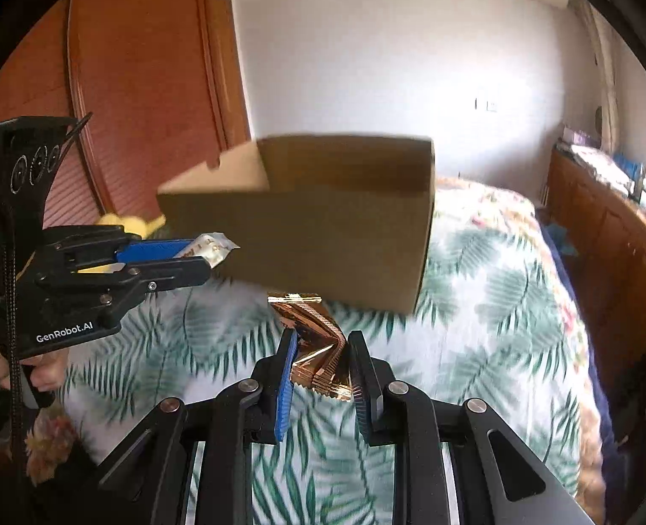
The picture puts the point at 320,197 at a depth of 19.2 centimetres.
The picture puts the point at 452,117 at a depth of 152.2 centimetres.
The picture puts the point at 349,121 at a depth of 183.2 centimetres.
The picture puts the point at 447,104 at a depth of 147.7 centimetres.
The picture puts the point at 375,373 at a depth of 8.9 centimetres.
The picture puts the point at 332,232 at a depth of 20.9 centimetres.
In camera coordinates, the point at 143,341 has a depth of 24.1 centimetres.
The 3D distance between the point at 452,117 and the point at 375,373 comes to 202.9 centimetres.
